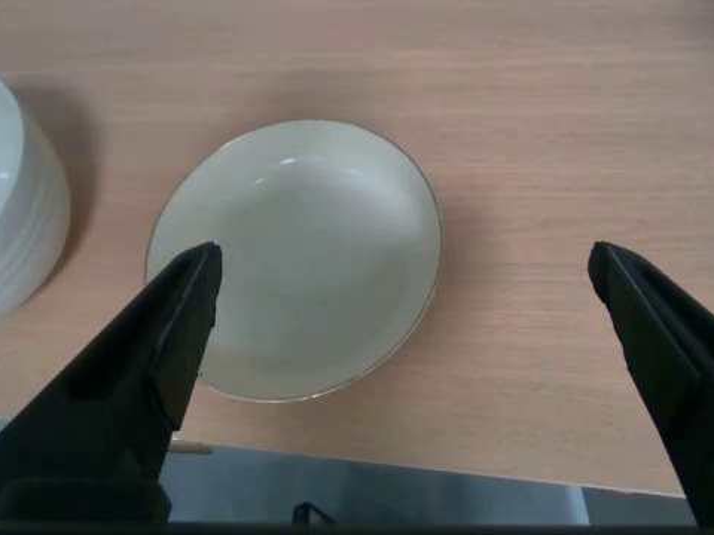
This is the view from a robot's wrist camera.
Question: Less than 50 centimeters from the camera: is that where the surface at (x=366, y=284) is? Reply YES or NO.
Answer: YES.

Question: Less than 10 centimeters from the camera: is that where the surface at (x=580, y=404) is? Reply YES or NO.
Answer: NO.

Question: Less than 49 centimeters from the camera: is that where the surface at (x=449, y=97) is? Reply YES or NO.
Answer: YES.

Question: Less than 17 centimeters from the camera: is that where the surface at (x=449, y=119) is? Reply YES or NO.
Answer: NO.

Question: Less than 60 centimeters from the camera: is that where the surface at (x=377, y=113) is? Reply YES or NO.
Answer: YES.

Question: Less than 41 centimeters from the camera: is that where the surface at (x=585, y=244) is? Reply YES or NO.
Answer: YES.

